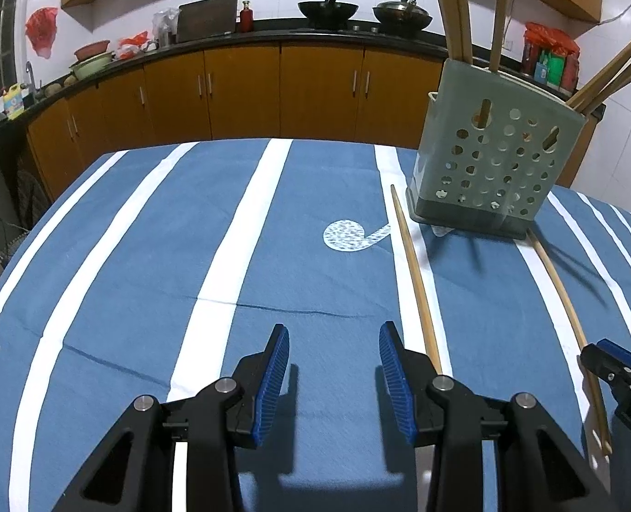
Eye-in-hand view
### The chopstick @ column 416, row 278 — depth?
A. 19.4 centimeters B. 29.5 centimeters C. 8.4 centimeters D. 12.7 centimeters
A

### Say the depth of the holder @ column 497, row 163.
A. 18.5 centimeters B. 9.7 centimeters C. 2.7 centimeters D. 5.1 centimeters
A

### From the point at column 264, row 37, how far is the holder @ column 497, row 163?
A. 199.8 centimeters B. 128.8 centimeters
B

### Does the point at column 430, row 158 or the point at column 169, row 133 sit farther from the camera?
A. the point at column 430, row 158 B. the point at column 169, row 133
B

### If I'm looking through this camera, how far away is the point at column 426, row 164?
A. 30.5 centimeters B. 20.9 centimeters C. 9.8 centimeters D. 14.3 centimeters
B

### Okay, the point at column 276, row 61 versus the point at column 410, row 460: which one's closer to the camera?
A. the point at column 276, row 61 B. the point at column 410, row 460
B

